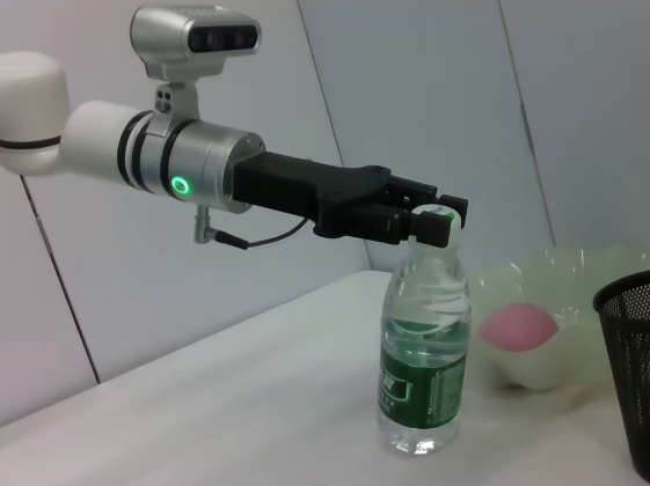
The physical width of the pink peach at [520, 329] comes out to 5.8cm.
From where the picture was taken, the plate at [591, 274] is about 65.0cm away.
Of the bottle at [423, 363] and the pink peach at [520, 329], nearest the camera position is the bottle.
